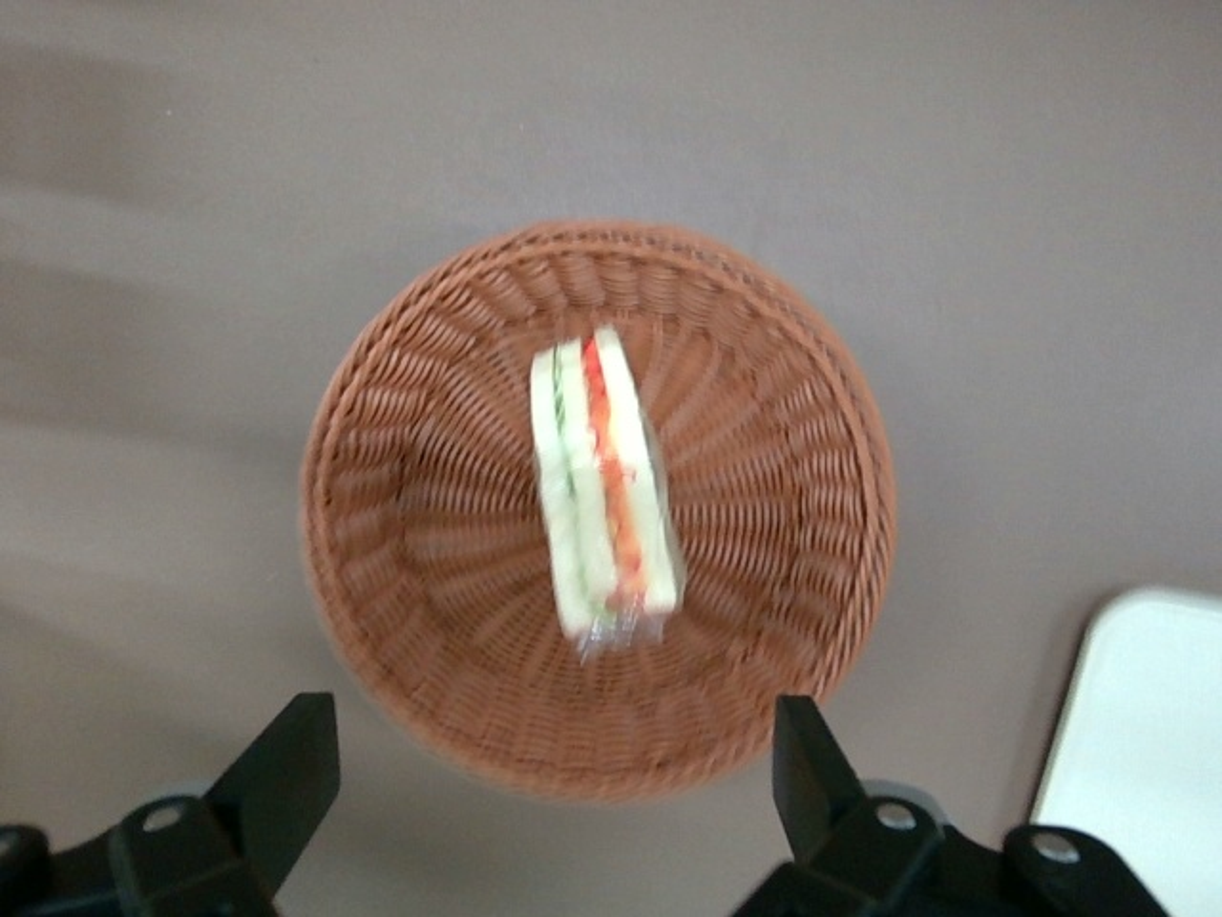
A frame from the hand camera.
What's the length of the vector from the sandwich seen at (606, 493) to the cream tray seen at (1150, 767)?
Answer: about 0.386 meters
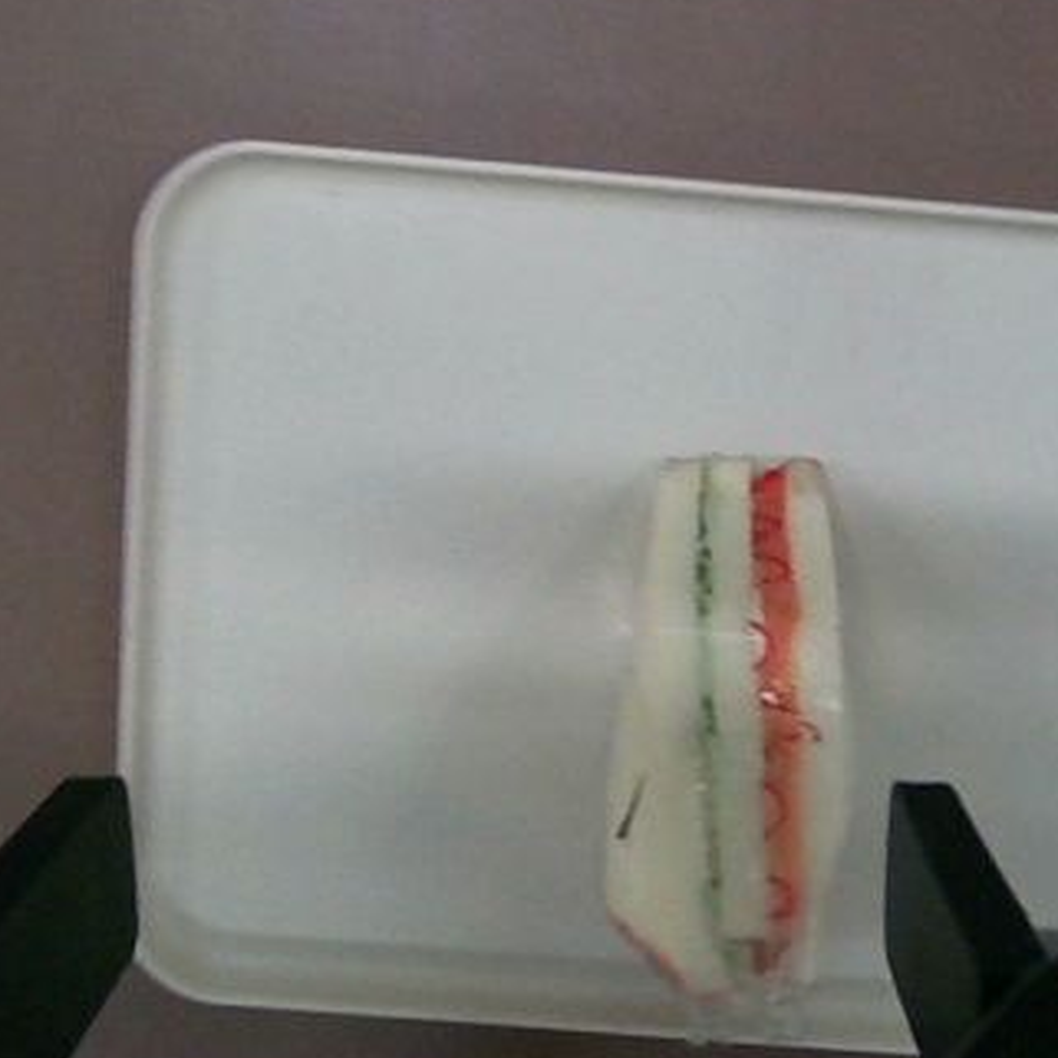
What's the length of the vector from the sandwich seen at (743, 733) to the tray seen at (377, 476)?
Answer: about 0.131 meters
